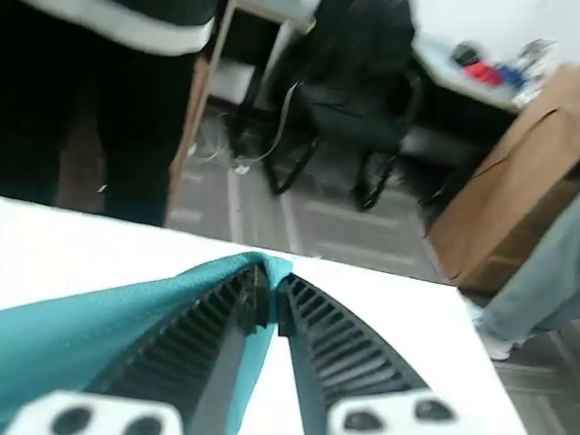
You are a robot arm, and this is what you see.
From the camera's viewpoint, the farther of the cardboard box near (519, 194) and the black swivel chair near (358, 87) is the black swivel chair.
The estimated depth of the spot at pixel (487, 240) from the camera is 6 ft.
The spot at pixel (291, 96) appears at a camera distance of 6 ft.
